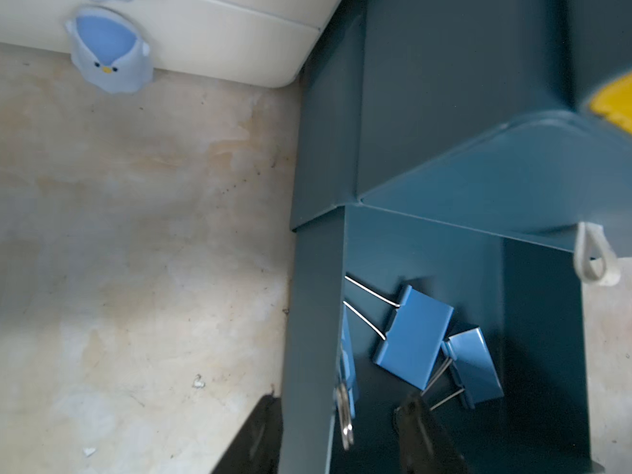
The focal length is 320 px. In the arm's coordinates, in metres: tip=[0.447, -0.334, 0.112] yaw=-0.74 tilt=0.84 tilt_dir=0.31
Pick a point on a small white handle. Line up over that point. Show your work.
Small white handle: at (589, 238)
Where the gripper would land: (264, 364)
Error right in the image ≈ 0.092 m
Error up in the image ≈ 0.051 m
Image right, in the arm's axes = (cos(yaw), sin(yaw)) = (cos(-0.74), sin(-0.74)) = (0.738, -0.674)
Image up, in the arm's axes = (-sin(yaw), cos(yaw)) = (0.674, 0.738)
Move = error right · image right + error up · image up = 0.092 · (0.738, -0.674) + 0.051 · (0.674, 0.738) = (0.102, -0.024) m
Target = tip + move = (0.447, -0.334) + (0.102, -0.024) = (0.549, -0.358) m
Length of the move = √(0.102² + (-0.024)²) = 0.105 m
Lined up to begin with (within 0.02 m)? 0.105 ≥ 0.02, so no
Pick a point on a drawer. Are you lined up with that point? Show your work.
Drawer: at (509, 284)
Where the gripper would land: (264, 364)
Error right in the image ≈ 0.189 m
Error up in the image ≈ 0.044 m
Image right, in the arm's axes = (cos(yaw), sin(yaw)) = (cos(-0.74), sin(-0.74)) = (0.738, -0.674)
Image up, in the arm's axes = (-sin(yaw), cos(yaw)) = (0.674, 0.738)
Move = error right · image right + error up · image up = 0.189 · (0.738, -0.674) + 0.044 · (0.674, 0.738) = (0.169, -0.095) m
Target = tip + move = (0.447, -0.334) + (0.169, -0.095) = (0.616, -0.429) m
Length of the move = √(0.169² + (-0.095)²) = 0.194 m
Lined up (within 0.02 m)? 0.194 ≥ 0.02, so no
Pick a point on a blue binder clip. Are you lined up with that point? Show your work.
Blue binder clip: at (410, 346)
Where the gripper would land: (264, 364)
Error right in the image ≈ 0.084 m
Error up in the image ≈ 0.005 m
Image right, in the arm's axes = (cos(yaw), sin(yaw)) = (cos(-0.74), sin(-0.74)) = (0.738, -0.674)
Image up, in the arm's axes = (-sin(yaw), cos(yaw)) = (0.674, 0.738)
Move = error right · image right + error up · image up = 0.084 · (0.738, -0.674) + 0.005 · (0.674, 0.738) = (0.065, -0.053) m
Target = tip + move = (0.447, -0.334) + (0.065, -0.053) = (0.512, -0.387) m
Length of the move = √(0.065² + (-0.053)²) = 0.084 m
Lined up (within 0.02 m)? 0.084 ≥ 0.02, so no
